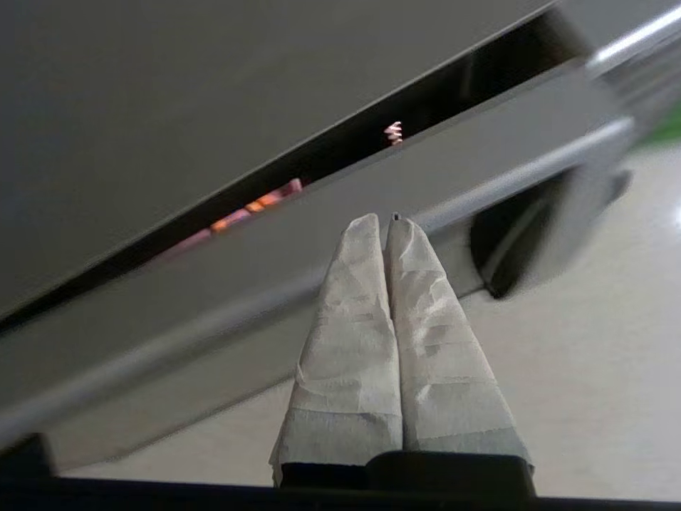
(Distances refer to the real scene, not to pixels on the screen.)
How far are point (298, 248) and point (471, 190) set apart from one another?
63 mm

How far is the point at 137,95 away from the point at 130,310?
0.291ft

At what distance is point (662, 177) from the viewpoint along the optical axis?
42.6cm

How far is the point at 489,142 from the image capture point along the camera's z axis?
0.160 m

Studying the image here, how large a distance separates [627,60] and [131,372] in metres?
0.212

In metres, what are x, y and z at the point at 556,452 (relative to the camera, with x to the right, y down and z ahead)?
(0.180, 0.165, 0.379)

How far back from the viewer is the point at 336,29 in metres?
0.178

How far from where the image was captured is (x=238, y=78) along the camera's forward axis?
0.592 feet

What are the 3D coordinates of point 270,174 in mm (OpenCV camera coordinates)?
(-27, -31, 174)

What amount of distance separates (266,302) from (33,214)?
105 mm

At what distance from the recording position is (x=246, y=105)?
17.7 cm

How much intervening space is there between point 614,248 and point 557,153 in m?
0.316

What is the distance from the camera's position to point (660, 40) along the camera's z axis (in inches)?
6.50

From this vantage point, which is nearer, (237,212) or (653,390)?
(237,212)

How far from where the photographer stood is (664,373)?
38.7cm

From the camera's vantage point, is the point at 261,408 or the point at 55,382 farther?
the point at 261,408

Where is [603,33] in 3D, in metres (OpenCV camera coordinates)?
(0.090, -0.076, 0.157)

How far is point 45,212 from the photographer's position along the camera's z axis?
0.590 ft

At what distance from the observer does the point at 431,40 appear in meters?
0.170

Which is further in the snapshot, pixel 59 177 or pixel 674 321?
pixel 674 321

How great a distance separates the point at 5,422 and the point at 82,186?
0.093 meters
